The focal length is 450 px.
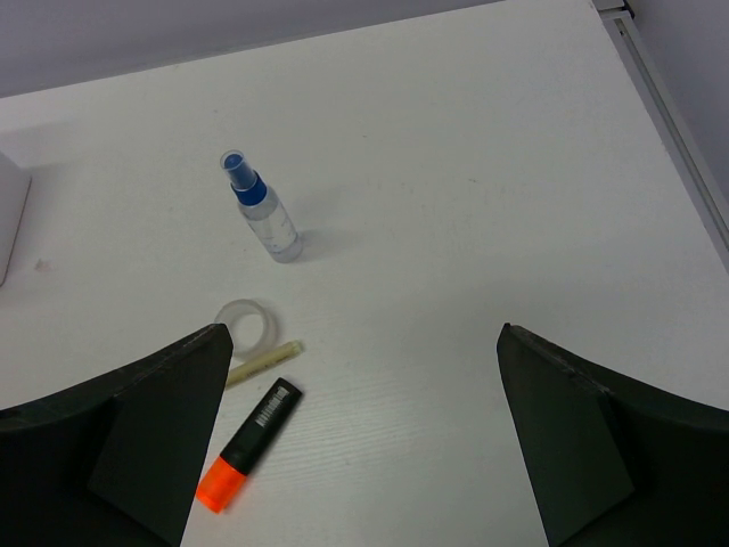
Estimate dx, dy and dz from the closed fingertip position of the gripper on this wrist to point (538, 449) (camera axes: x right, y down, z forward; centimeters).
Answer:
(4.5, 2.4, -3.6)

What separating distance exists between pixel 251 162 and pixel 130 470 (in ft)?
1.361

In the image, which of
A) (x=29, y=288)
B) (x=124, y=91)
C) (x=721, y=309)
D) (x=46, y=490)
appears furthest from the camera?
(x=124, y=91)

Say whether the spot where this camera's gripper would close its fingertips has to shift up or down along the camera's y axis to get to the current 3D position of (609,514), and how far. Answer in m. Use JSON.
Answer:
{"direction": "down", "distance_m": 0.023}

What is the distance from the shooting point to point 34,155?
516 millimetres

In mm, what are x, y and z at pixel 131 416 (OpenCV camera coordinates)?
(-46, 29, 89)

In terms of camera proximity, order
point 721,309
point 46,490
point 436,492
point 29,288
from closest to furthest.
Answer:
1. point 46,490
2. point 436,492
3. point 721,309
4. point 29,288

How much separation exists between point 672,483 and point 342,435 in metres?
0.302

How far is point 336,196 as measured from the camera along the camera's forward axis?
435mm

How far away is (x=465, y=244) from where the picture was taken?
396 millimetres

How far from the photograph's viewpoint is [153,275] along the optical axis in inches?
16.80

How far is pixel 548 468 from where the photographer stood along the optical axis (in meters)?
0.107

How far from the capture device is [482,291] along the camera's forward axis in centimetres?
37.6

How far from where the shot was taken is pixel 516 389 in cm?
12.9

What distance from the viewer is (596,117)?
43.3cm

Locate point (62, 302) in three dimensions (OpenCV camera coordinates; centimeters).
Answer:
(-28.8, 3.0, 42.8)

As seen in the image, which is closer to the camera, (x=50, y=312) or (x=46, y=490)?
(x=46, y=490)

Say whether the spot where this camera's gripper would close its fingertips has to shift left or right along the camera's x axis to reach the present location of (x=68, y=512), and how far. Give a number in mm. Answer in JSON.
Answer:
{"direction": "left", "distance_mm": 47}

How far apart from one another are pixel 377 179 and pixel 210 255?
177 millimetres

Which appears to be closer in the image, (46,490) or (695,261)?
(46,490)

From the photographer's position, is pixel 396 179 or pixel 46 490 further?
pixel 396 179

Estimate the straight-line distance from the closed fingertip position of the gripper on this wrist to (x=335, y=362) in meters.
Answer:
0.226

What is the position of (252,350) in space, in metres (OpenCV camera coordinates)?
(-0.089, 0.064, 0.368)

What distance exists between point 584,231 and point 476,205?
0.311 ft

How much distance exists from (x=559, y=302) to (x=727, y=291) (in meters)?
0.128

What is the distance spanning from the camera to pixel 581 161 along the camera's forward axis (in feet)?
1.362

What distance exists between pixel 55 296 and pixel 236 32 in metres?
0.375
